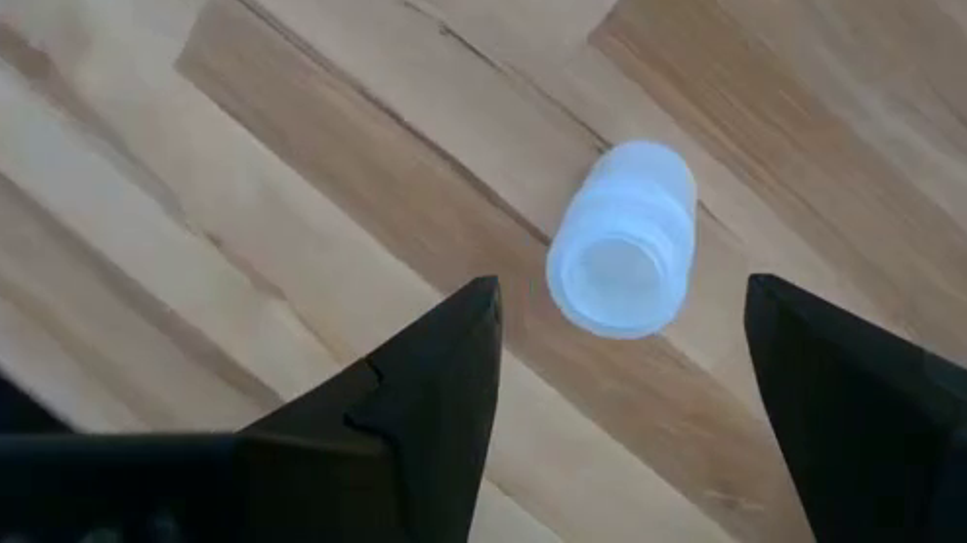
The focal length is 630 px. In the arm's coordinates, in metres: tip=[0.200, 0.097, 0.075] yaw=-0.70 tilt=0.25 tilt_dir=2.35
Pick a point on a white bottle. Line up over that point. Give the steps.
White bottle: at (622, 239)
Going straight down, the gripper lands at: (652, 254)
Gap right in the image ≈ -0.005 m
Gap up in the image ≈ 0.003 m
Image right, in the arm's axes = (cos(yaw), sin(yaw)) = (cos(-0.70), sin(-0.70)) = (0.765, -0.644)
Image up, in the arm's axes = (-sin(yaw), cos(yaw)) = (0.644, 0.765)
Move = gap right × image right + gap up × image up = -0.005 × (0.765, -0.644) + 0.003 × (0.644, 0.765) = (-0.002, 0.006) m
New position = tip + move = (0.200, 0.097) + (-0.002, 0.006) = (0.198, 0.103) m
Length of the move = √((-0.002)² + 0.006²) = 0.006 m
Lined up before the move (within 0.02 m)? 0.006 < 0.02, so yes
